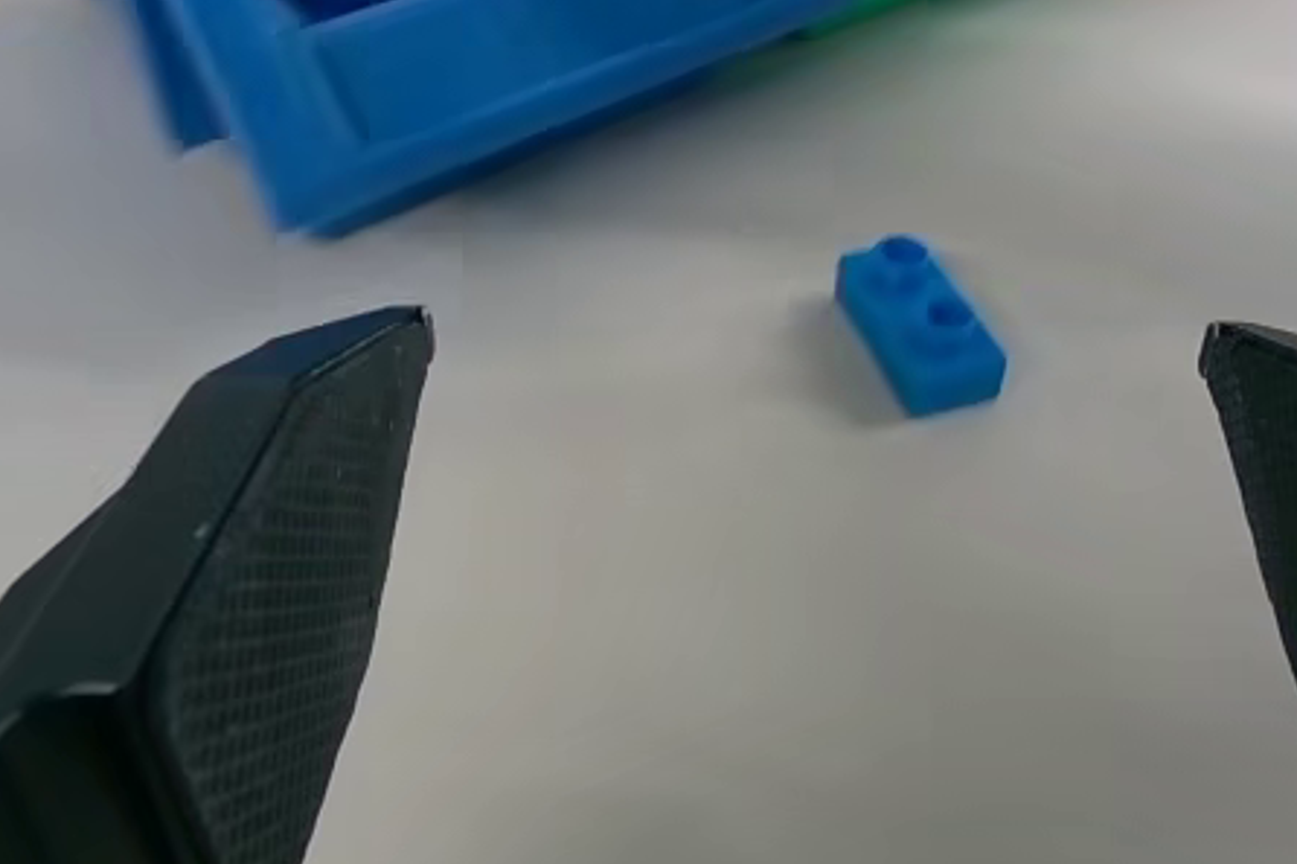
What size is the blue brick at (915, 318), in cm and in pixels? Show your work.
True span ~ 3.0 cm
Endpoints: (873, 249), (967, 402)
Span in the image = sqrt((967 - 873)**2 + (402 - 249)**2) = 180 px
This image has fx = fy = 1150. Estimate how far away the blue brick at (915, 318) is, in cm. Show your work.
Depth = focal length * true span / span in the image = 1150 * 3.0 / 180 = 19.2 cm
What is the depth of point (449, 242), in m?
0.21
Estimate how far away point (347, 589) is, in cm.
8.0
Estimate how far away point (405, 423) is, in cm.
9.6
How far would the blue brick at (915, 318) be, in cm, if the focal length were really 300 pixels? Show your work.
Depth = focal length * true span / span in the image = 300 * 3.0 / 180 = 5.0 cm
